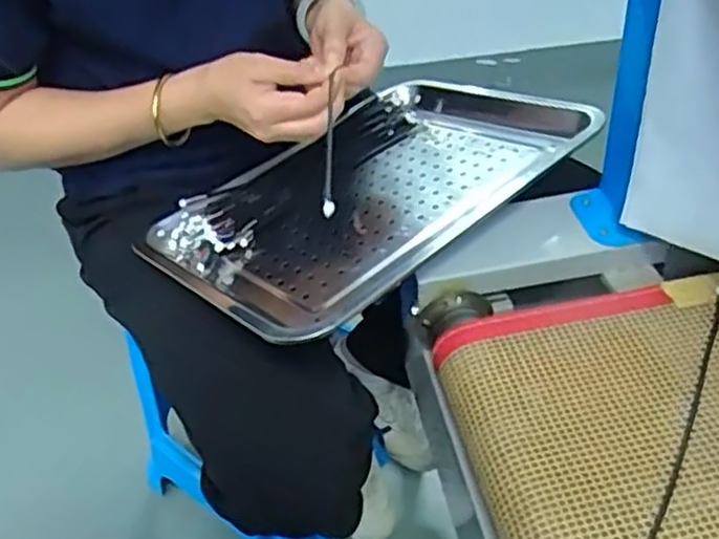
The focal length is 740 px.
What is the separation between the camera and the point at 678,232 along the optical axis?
1.858ft

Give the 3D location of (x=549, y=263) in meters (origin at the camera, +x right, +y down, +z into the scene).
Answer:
(0.157, -0.005, 0.607)

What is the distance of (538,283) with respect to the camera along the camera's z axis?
0.611 meters

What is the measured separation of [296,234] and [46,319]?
1827 mm

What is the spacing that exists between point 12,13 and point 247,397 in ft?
1.336

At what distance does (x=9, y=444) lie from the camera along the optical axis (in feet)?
7.357

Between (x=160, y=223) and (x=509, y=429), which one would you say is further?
(x=160, y=223)

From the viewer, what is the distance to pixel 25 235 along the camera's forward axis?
2.229 meters

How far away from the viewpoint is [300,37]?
831 millimetres

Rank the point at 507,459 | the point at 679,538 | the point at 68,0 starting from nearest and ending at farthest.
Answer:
the point at 679,538 → the point at 507,459 → the point at 68,0

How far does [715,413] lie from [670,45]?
0.272 meters

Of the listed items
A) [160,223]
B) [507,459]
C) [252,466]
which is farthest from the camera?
[160,223]

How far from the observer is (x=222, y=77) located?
649mm

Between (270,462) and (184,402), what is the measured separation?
0.312ft

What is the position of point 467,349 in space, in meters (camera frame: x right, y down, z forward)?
(0.080, 0.059, 0.546)

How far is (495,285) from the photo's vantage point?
60.6 centimetres

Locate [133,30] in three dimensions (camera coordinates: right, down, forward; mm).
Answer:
(-209, -220, 681)

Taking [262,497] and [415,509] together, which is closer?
[262,497]

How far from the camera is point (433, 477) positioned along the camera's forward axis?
1.083 m

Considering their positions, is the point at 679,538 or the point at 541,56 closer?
the point at 679,538

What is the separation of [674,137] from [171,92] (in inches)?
17.13

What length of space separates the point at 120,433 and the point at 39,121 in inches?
68.40

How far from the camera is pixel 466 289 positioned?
0.593m
